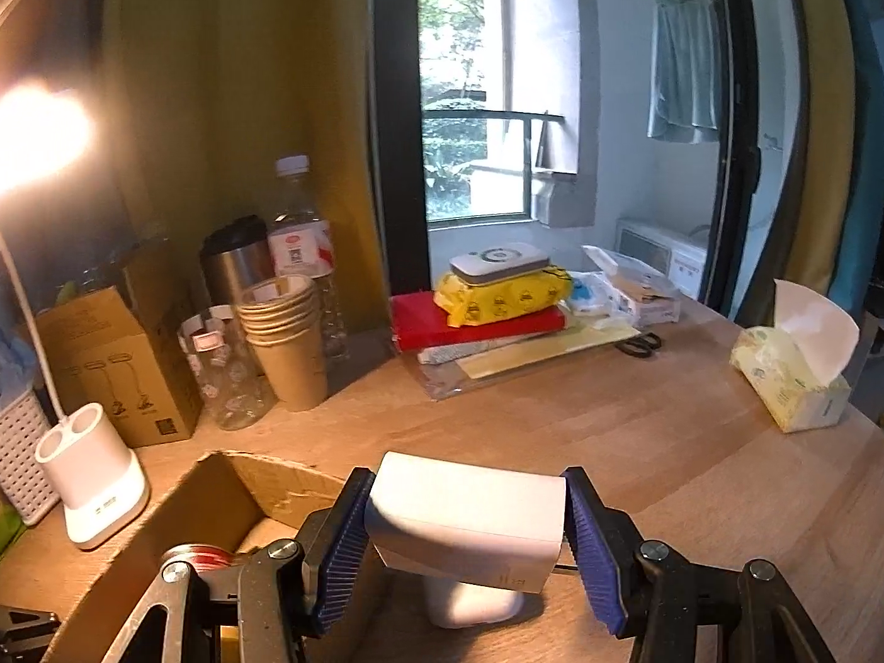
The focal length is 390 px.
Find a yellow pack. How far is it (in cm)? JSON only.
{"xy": [505, 299], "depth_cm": 38.0}
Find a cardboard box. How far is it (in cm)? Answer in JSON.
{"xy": [152, 387], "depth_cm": 26.6}
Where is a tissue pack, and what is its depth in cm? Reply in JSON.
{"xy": [768, 356], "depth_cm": 29.2}
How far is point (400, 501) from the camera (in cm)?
10.1
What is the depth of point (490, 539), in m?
0.10
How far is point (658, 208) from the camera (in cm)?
200.9
